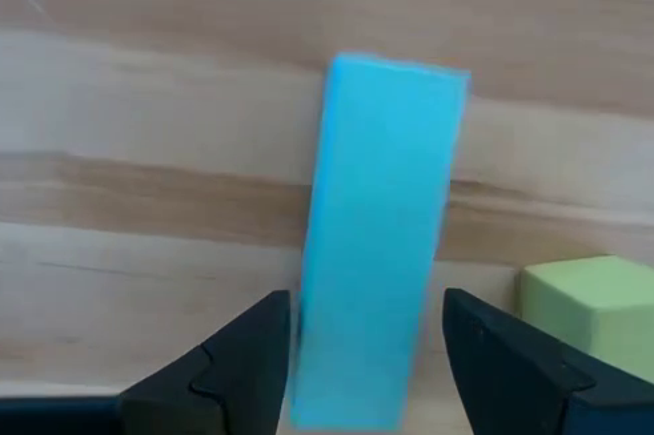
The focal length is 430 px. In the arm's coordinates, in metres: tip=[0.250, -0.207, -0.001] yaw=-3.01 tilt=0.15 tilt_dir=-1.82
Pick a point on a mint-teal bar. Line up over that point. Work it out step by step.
Mint-teal bar: at (377, 246)
Spot straight below the gripper: (372, 307)
Gap right in the image ≈ 0.000 m
Gap up in the image ≈ 0.017 m
Image right, in the arm's axes = (cos(yaw), sin(yaw)) = (cos(-3.01), sin(-3.01)) = (-0.991, -0.131)
Image up, in the arm's axes = (-sin(yaw), cos(yaw)) = (0.131, -0.991)
Move = gap right · image right + gap up · image up = 0.000 · (-0.991, -0.131) + 0.017 · (0.131, -0.991) = (0.002, -0.017) m
New position = tip + move = (0.250, -0.207) + (0.002, -0.017) = (0.252, -0.224) m
Distance to move = √(0.002² + (-0.017)²) = 0.017 m
Lined up before moving (within 0.02 m)? 0.017 < 0.02, so yes
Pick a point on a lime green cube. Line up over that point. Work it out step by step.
Lime green cube: at (617, 319)
Spot straight below the gripper: (372, 307)
Gap right in the image ≈ 0.055 m
Gap up in the image ≈ 0.001 m
Image right, in the arm's axes = (cos(yaw), sin(yaw)) = (cos(-3.01), sin(-3.01)) = (-0.991, -0.131)
Image up, in the arm's axes = (-sin(yaw), cos(yaw)) = (0.131, -0.991)
Move = gap right · image right + gap up · image up = 0.055 · (-0.991, -0.131) + 0.001 · (0.131, -0.991) = (-0.054, -0.008) m
New position = tip + move = (0.250, -0.207) + (-0.054, -0.008) = (0.196, -0.215) m
Distance to move = √((-0.054)² + (-0.008)²) = 0.055 m
Lined up before moving (within 0.02 m)? 0.055 ≥ 0.02, so no
